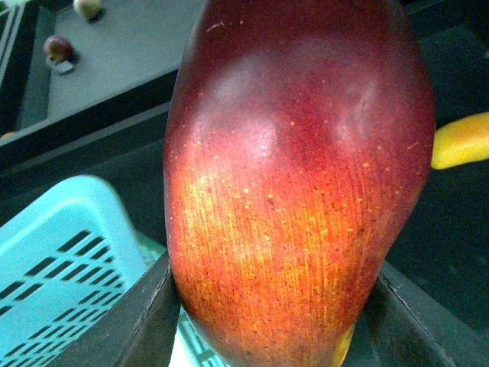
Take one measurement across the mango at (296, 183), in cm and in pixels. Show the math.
Actual span ≈ 6.1 cm
Edges: (164, 183), (424, 183)
Span in the image = 424 - 164 = 260 px
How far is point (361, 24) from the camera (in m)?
0.061
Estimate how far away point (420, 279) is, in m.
0.413
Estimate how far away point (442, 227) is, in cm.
43.3
